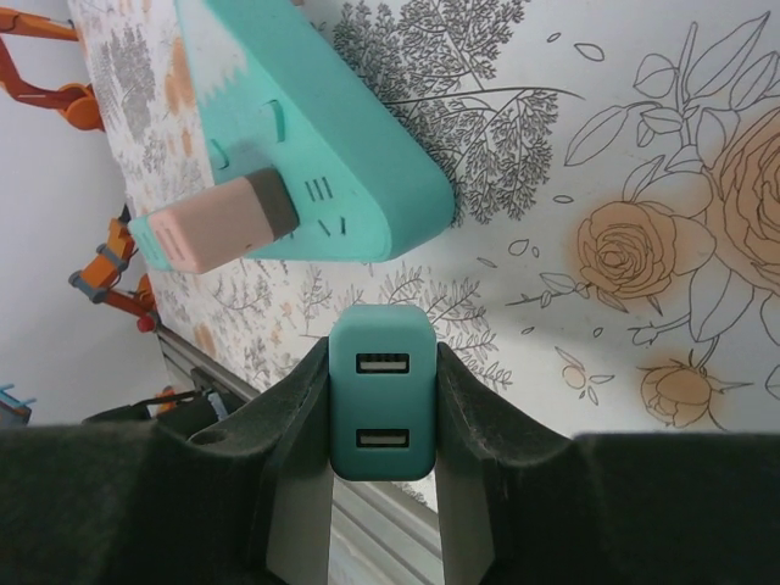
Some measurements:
From the fingertips, the nearer of the teal plastic socket strip seen at (283, 106) and the teal plug seen at (380, 344) is the teal plug.
